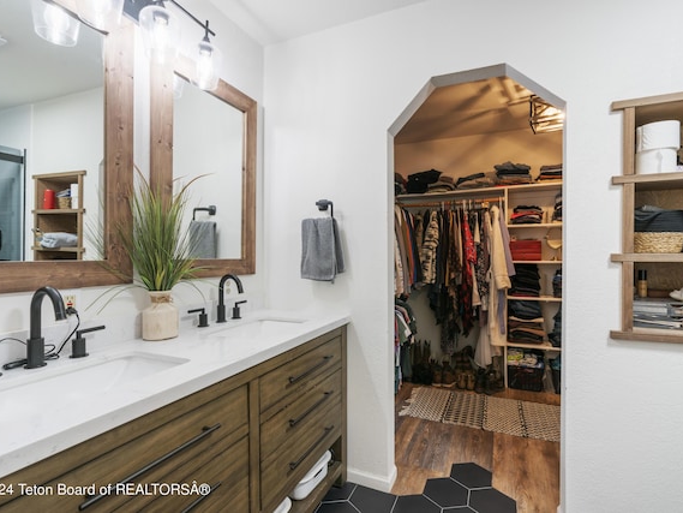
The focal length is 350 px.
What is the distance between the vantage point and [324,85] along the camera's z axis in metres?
2.00

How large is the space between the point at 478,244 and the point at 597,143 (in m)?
1.69

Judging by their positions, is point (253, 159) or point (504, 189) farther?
point (504, 189)

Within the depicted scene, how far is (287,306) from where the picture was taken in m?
2.11

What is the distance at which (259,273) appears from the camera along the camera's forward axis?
7.06 ft

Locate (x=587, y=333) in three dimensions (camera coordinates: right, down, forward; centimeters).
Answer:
(108, 34, 149)

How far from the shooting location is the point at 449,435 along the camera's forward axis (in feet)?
7.72

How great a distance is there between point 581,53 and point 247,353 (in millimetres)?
1843

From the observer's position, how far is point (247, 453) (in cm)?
116

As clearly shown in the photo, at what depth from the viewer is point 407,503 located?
173 cm

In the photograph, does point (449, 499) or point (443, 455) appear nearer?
point (449, 499)

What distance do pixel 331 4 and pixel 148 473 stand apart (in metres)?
2.09

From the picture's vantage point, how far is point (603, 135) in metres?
1.45

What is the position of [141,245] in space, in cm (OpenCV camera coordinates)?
(-80, -4, 141)

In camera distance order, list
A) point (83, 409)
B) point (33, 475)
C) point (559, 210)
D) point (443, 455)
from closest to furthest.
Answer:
point (33, 475) < point (83, 409) < point (443, 455) < point (559, 210)

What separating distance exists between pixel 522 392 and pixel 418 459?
1514 millimetres

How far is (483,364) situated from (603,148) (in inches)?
91.4

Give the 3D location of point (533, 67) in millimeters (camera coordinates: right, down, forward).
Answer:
(881, -863, 1560)

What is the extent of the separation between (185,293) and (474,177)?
8.94 feet

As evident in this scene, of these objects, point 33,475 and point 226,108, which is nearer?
point 33,475

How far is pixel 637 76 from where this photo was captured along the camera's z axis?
4.58 ft

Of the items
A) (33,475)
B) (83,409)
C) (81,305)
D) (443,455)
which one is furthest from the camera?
(443,455)

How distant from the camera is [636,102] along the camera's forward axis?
1.38 meters
